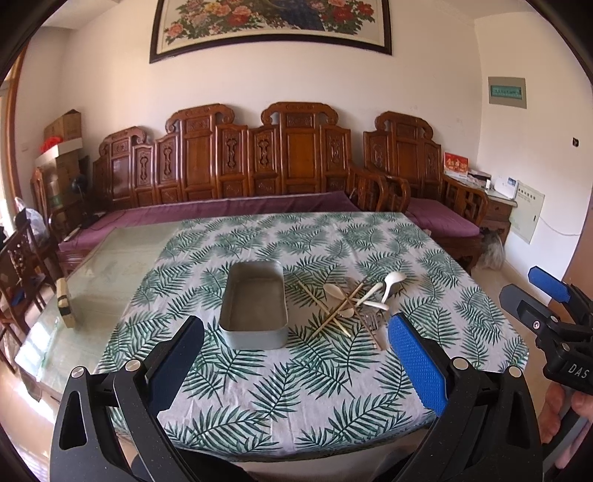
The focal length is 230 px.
### the depth at the spot at [236, 240]? Use cm.
72.2 cm

### Estimate how far from the lens the spot at [346, 114] is. Use cm.
137.2 cm

### Give the 3D distance separating the spot at [381, 66] and the spot at [236, 240]. Use cm.
163.4 cm

### Depth order question: does the spot at [381, 66] come after the spot at [175, 350] going away from the camera?
yes

### What depth would a depth sensor at the camera report for the spot at [363, 310]? Use cm.
45.8 cm

### Range to the spot at [311, 99]? Use cm.
131.2 cm

### What is the true 3D distance from the spot at [175, 350] to the spot at [363, 310]? Use cm.
43.2 cm

